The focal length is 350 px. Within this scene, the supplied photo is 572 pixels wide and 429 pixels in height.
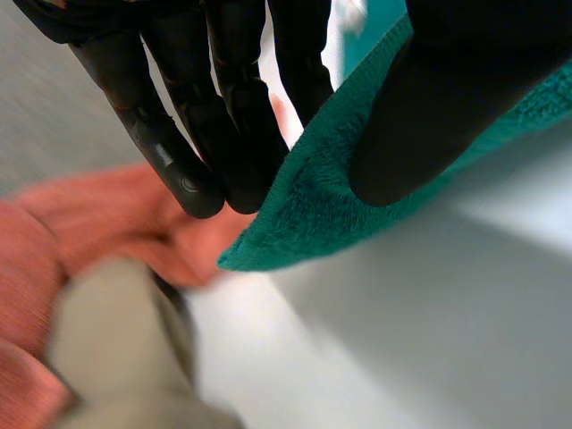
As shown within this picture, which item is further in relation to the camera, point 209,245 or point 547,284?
point 209,245

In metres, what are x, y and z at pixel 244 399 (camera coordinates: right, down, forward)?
(-0.022, 0.096, 0.184)

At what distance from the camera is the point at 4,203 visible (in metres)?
0.306

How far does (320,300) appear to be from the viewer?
18.6 cm

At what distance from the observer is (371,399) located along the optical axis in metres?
0.147

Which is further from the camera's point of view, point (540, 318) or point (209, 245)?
point (209, 245)

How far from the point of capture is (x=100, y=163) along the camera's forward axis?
54.3 centimetres

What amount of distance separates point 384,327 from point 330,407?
4.3 cm

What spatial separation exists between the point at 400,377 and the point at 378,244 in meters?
0.064

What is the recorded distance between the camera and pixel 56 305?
249 mm

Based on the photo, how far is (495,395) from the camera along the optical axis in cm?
12.5

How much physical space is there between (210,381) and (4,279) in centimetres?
16.2

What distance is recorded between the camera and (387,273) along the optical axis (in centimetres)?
17.2

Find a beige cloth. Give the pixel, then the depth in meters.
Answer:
(107, 340), 0.217 meters

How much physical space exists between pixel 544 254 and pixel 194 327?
0.721 ft

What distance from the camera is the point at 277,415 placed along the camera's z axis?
0.548 feet

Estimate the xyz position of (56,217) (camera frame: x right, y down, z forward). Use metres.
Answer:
(-0.207, 0.000, 0.312)

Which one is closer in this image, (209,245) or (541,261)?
(541,261)
